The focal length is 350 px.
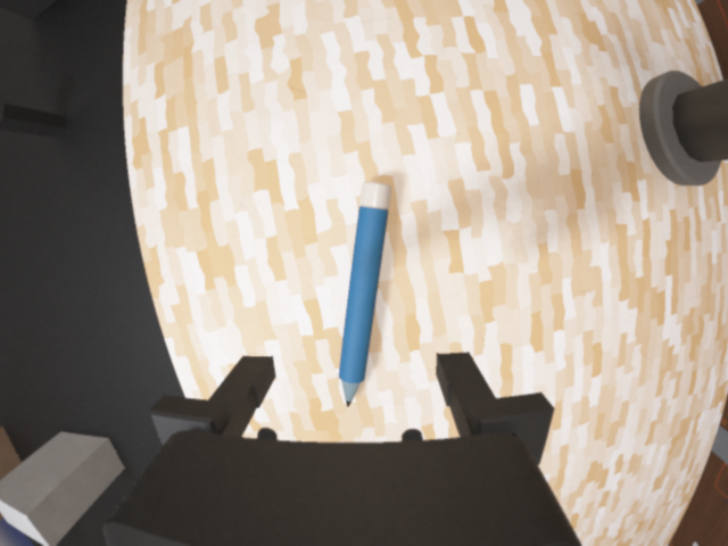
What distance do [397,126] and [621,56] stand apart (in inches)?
7.28

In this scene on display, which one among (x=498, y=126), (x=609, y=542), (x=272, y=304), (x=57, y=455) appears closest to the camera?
(x=498, y=126)

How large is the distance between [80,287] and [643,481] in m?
1.66

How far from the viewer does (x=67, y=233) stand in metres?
1.04

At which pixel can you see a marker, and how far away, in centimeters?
[363,286], 19.3 centimeters

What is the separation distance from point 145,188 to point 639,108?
1.181 feet

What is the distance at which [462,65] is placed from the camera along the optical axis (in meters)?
0.18

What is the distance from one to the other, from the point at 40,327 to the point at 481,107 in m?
1.89

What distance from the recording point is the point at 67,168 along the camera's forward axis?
992mm

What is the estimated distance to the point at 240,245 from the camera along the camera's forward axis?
0.21 m

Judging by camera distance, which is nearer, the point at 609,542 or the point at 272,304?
the point at 272,304

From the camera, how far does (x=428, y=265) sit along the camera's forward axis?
0.21 meters

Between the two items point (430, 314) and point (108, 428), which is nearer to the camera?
point (430, 314)

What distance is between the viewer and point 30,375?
119.6 cm

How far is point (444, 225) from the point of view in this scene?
0.661 ft

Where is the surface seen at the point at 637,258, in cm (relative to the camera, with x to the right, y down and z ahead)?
(19.6, -1.0, 19.6)

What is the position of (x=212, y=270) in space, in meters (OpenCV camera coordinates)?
(-0.100, -0.002, 0.215)

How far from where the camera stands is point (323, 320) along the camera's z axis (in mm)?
216
